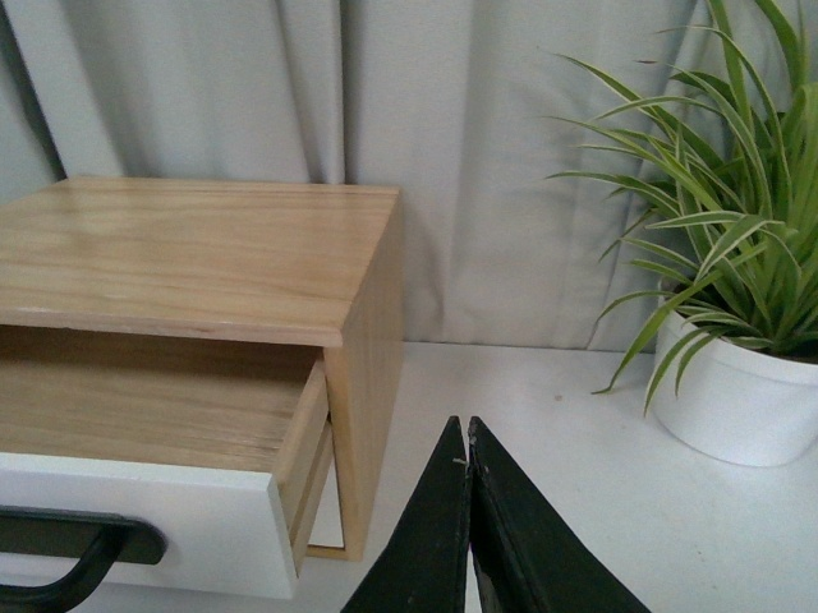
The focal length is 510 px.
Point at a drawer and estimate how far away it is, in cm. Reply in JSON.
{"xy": [197, 437], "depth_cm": 31.6}
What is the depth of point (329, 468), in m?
0.309
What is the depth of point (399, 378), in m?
0.574
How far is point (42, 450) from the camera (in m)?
0.307
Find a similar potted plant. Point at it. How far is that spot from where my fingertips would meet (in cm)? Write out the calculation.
Where the fingertips would meet: pixel (449, 426), depth ≈ 10.0 cm
Similar potted plant: pixel (734, 318), depth ≈ 40.9 cm
Ahead = object depth - fingertip depth = 40.9 - 10.0 = 30.9 cm
Right of the fingertips ≈ 25.5 cm
Down from the fingertips ≈ -1.8 cm
Straight-line distance = sqrt(ahead^2 + right^2 + down^2) = sqrt(30.9^2 + 25.5^2 + (-1.8)^2) = 40.1 cm
